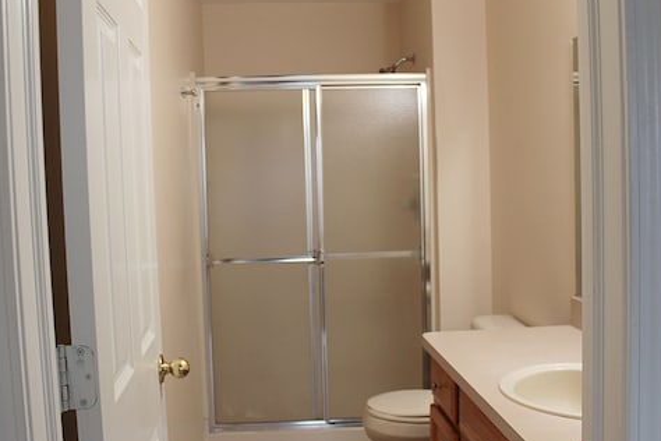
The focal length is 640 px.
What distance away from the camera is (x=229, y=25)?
157 inches

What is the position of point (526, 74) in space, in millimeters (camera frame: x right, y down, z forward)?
(824, -614, 2756)

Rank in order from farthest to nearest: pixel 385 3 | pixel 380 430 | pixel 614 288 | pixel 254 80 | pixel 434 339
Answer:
1. pixel 385 3
2. pixel 254 80
3. pixel 380 430
4. pixel 434 339
5. pixel 614 288

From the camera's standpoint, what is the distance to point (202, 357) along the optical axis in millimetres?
3376

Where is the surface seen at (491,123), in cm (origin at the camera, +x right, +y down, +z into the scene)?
(80, -48, 323)

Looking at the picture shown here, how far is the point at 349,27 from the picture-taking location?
410cm

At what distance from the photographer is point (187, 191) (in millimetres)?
3101

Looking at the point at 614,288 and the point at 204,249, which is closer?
the point at 614,288

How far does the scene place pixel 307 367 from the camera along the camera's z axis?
11.4 feet

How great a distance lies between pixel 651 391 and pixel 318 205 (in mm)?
2647

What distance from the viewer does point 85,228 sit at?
2.93 ft

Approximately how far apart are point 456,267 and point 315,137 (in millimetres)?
982

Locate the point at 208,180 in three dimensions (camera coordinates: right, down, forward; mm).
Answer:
(-637, -207, 3330)

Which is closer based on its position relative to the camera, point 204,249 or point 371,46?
point 204,249

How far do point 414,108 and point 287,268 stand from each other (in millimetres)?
1071

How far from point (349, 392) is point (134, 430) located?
245 cm

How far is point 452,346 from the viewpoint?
2.14m

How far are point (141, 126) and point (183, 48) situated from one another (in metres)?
1.73

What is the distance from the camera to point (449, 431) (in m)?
2.00

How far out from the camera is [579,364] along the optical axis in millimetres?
1864

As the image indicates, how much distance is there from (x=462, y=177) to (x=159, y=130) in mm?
1637

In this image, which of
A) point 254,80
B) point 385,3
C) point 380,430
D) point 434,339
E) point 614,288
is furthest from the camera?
point 385,3
